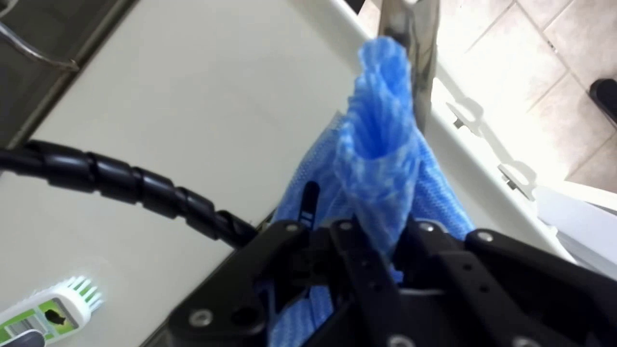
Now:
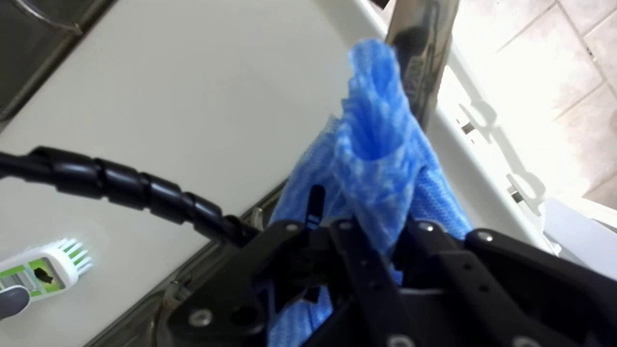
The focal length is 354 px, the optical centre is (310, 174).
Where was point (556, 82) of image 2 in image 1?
[524, 75]
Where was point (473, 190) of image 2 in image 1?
[471, 182]
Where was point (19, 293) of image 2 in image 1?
[34, 337]
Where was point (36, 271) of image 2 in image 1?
[47, 313]
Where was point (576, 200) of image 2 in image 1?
[560, 183]
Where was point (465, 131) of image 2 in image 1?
[457, 126]
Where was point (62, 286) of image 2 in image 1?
[76, 326]
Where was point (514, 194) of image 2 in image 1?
[508, 183]
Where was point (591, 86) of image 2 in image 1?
[557, 76]
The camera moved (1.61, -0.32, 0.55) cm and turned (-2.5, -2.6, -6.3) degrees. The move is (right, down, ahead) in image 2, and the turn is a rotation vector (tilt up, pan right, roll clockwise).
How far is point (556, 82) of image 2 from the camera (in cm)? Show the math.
Same point in image 1: (524, 75)
Lens distortion: small
Corrected for the turn = (524, 75) rotated by (2.5, 2.6, 6.3) degrees = (560, 81)
Disparity in x = 560 - 556 = 4 px, too small to triangulate
Estimated depth ≈ 113.9 cm
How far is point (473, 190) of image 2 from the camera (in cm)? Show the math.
Same point in image 1: (471, 182)
Lens distortion: small
Corrected for the turn = (471, 182) rotated by (2.5, 2.6, 6.3) degrees = (490, 185)
Disparity in x = 490 - 473 = 17 px
Pixels from centre = 490 - 310 = 180 px
Depth = (focal length × move right - pixels from centre × move ahead) / disparity = (354 × 1.61 - 180 × 0.55) / 17 = (569.94 - 99) / 17 = 470.94 / 17 = 27.7 cm
